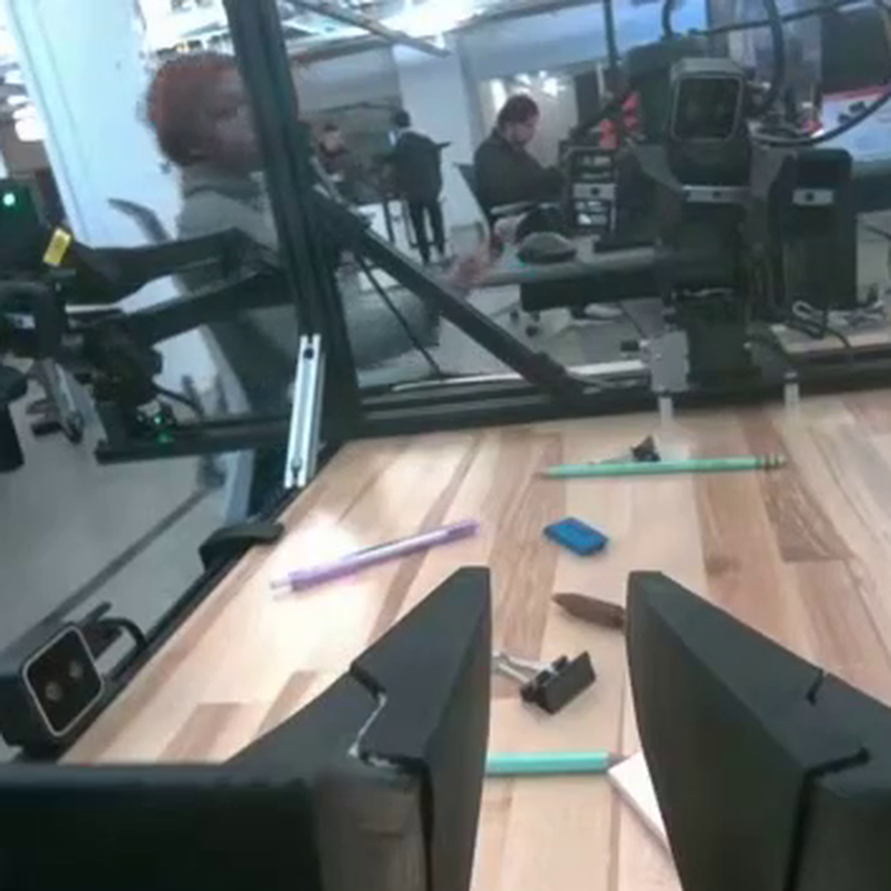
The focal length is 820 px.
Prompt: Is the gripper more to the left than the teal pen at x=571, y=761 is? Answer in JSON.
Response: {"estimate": true}

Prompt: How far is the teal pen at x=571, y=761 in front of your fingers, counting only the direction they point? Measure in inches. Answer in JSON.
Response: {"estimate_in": 7.1}

